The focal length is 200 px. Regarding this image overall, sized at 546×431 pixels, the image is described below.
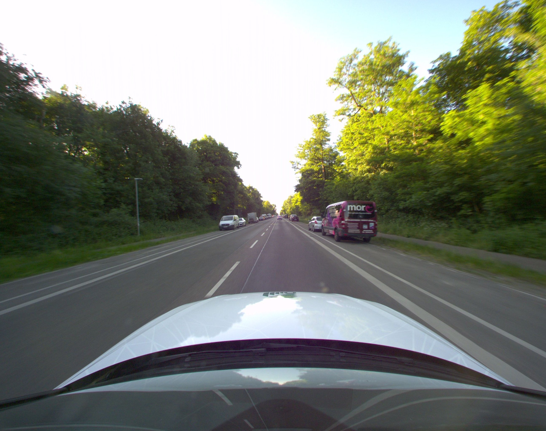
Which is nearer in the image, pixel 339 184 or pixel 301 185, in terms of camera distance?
pixel 339 184

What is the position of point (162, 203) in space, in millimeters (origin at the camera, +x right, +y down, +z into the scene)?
(-13069, -1188, 23288)

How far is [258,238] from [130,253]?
23.5 feet

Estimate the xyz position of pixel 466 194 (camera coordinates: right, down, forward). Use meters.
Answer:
(9.81, -1.03, 10.54)

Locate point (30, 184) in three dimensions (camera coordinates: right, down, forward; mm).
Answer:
(-12031, -1436, 9978)

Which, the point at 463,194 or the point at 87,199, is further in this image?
the point at 87,199

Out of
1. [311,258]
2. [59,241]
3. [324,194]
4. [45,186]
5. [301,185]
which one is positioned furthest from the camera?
[301,185]

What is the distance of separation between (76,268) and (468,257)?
13157 millimetres

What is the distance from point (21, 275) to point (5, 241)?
5638 millimetres

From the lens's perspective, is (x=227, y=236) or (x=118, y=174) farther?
(x=118, y=174)

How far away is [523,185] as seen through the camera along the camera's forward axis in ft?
27.8

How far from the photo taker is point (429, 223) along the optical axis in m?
13.3

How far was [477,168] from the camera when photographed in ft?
32.7

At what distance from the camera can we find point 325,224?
14.7 m

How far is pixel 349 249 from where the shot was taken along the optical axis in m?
8.95

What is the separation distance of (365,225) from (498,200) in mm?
5366

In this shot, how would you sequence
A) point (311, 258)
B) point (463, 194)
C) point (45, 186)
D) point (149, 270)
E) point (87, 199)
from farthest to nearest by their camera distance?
point (87, 199)
point (45, 186)
point (463, 194)
point (311, 258)
point (149, 270)

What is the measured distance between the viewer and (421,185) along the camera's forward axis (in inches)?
508

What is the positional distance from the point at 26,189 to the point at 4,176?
152 cm

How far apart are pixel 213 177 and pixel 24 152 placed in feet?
101

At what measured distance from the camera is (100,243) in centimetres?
1367

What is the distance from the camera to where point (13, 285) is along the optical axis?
17.6 ft

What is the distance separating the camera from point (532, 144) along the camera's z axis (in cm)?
664
